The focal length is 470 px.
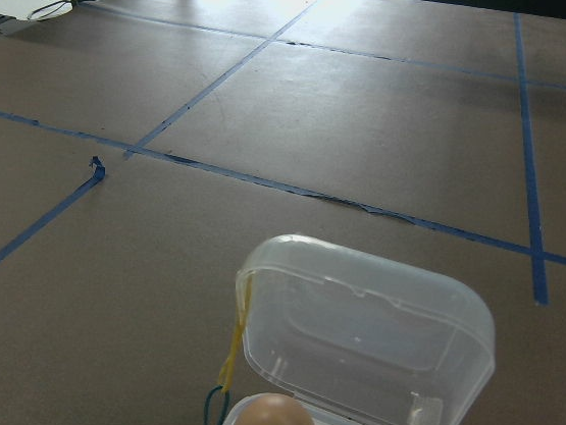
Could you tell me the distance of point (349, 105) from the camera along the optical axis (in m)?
0.638

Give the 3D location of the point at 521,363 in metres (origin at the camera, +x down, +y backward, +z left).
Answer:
(0.103, -0.328, -0.162)

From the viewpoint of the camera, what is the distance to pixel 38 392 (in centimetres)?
27.6

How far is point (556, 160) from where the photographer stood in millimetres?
563

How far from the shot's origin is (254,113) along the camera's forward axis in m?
0.593

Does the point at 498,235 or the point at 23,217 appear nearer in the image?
the point at 23,217

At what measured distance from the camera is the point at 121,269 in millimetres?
361

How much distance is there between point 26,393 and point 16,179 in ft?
0.778

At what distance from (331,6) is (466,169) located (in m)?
0.659

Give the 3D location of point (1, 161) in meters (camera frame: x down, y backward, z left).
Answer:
(-0.050, -0.460, 0.278)

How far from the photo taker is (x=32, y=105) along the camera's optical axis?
55.9cm

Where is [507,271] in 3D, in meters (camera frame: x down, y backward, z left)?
(0.049, -0.401, -0.187)

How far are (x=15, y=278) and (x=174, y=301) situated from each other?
119mm

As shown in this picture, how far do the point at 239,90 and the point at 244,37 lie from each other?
234mm

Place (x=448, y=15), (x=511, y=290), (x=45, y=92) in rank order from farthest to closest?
(x=448, y=15) > (x=45, y=92) > (x=511, y=290)

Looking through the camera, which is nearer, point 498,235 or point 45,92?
point 498,235

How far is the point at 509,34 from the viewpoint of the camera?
979 millimetres

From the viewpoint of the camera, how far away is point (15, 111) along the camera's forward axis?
0.544m

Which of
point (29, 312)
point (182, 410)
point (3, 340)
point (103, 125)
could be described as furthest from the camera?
point (103, 125)

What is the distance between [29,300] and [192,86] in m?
0.398

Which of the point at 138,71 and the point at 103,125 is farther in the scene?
the point at 138,71

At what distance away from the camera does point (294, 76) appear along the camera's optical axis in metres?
0.704

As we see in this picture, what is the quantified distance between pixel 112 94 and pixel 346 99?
0.310 meters
